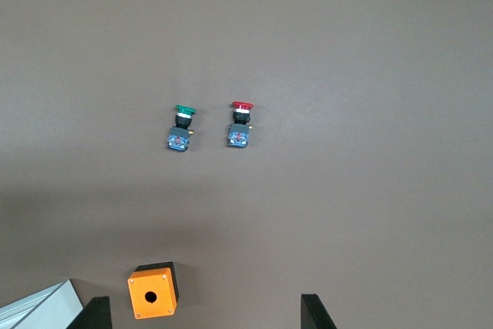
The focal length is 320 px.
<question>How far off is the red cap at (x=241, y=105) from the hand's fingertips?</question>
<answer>It's 0.449 meters.</answer>
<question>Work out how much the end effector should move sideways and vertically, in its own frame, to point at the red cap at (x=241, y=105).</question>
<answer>It's 0.039 meters right and 0.147 meters up.</answer>
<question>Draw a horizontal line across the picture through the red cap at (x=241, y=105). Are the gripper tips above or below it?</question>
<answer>The gripper tips appear below the red cap at (x=241, y=105) in the picture.</answer>
